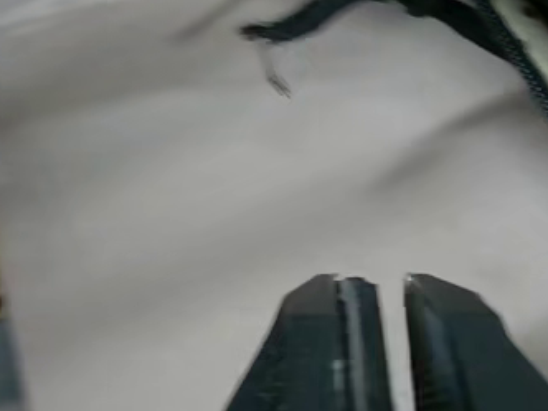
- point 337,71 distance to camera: 23.9 centimeters
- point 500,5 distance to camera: 14.3 centimeters
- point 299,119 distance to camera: 23.1 centimeters
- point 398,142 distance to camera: 21.1 centimeters
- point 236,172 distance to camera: 22.6 centimeters
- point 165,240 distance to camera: 21.8 centimeters
